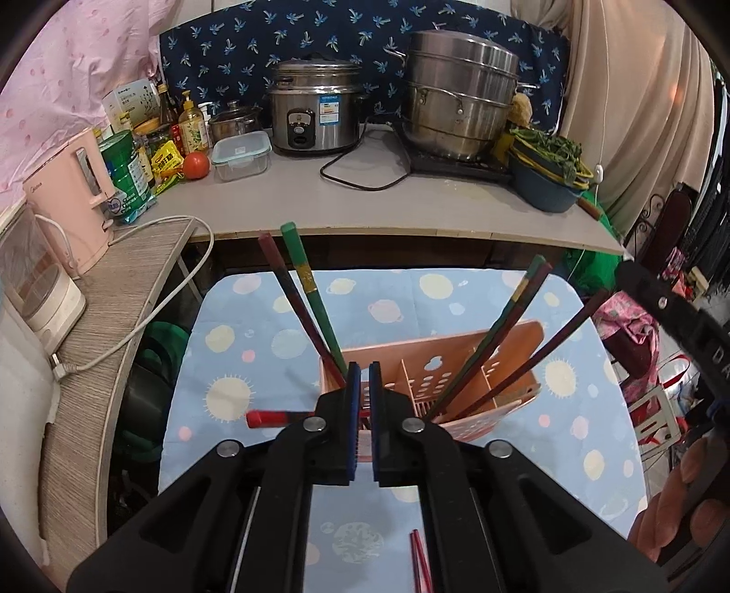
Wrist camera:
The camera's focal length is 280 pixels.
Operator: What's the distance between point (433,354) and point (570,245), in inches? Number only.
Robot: 21.5
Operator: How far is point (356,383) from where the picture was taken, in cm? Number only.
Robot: 10.7
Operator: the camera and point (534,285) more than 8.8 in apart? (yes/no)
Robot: no
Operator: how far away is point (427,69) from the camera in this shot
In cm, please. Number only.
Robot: 45.8
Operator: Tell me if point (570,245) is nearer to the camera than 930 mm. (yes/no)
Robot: yes
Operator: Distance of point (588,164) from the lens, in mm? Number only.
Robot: 700
